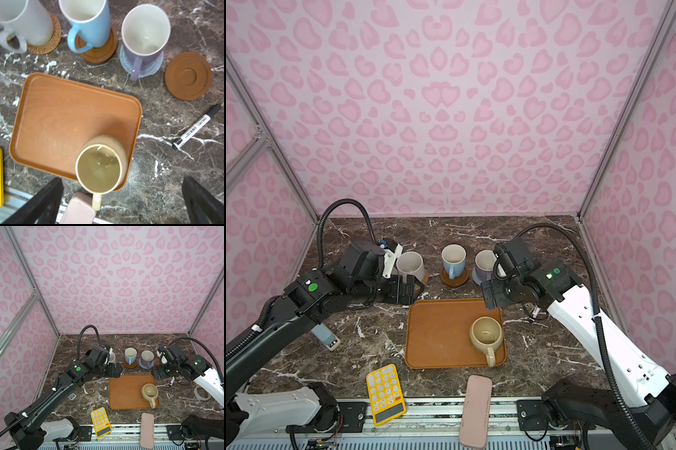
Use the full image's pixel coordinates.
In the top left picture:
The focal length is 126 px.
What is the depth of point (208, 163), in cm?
30.4
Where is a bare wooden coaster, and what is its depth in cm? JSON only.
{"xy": [188, 76], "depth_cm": 30.4}
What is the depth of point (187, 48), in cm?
31.3
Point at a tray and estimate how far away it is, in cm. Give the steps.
Position in the image: (59, 116)
Endpoints: (16, 116), (134, 146)
Span in the image = sqrt((134 - 16)^2 + (146 - 116)^2) = 122 px
Actual span: about 30.9 cm
Depth = focal length * actual span / span in the image = 126 * 30.9 / 122 = 31.9 cm
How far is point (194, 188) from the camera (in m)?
0.080
